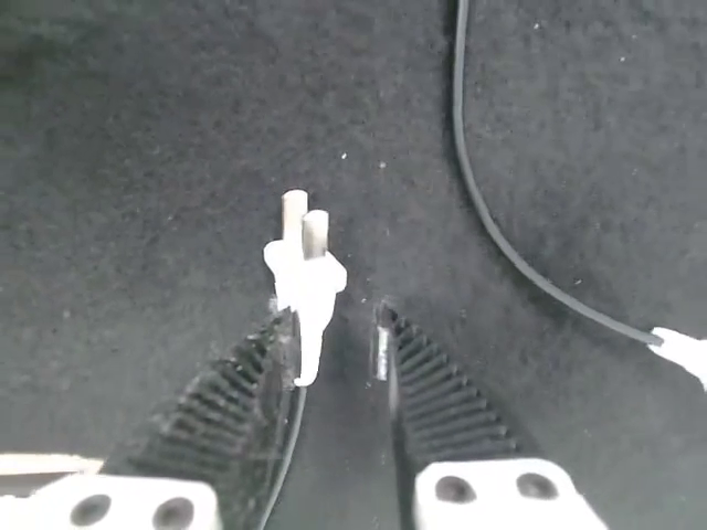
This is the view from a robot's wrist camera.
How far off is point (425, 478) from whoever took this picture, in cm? 7.6 centimeters
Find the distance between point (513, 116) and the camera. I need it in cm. 13.3 centimeters
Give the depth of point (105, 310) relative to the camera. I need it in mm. 134 millimeters
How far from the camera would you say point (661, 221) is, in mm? 149 millimeters
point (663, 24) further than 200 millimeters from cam No
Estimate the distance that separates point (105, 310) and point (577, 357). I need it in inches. 5.5 inches
